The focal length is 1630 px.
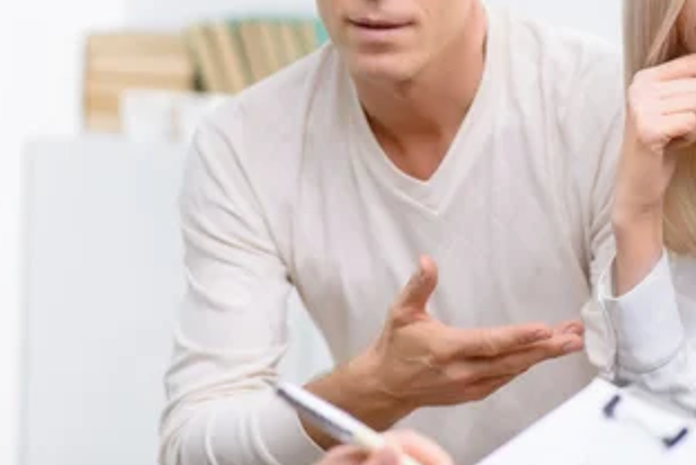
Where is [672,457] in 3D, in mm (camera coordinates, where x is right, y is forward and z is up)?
(218, 1091, -151)

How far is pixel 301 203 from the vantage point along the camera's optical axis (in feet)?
5.56

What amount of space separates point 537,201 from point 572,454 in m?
0.53

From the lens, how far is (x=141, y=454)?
113 inches

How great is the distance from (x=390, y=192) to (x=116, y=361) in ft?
4.26

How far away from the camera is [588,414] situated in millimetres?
1200

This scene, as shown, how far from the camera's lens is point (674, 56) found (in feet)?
4.68

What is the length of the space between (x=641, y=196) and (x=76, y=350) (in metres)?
1.66

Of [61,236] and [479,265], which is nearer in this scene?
[479,265]

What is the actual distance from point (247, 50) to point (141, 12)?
0.34 meters

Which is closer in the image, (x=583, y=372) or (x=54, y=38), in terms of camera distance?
(x=583, y=372)

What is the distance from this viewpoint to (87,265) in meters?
2.88

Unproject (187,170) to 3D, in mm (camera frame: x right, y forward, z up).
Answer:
(-166, 1718, 65)

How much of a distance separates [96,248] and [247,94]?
1.21m

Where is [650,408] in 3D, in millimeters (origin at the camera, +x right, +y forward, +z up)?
(221, 1190, -129)

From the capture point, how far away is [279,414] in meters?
1.51

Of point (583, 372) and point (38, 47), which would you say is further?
point (38, 47)

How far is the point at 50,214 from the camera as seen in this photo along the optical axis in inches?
116

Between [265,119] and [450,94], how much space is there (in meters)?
0.20

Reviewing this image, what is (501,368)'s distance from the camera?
1.43 meters

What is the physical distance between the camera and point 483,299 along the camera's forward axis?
168cm
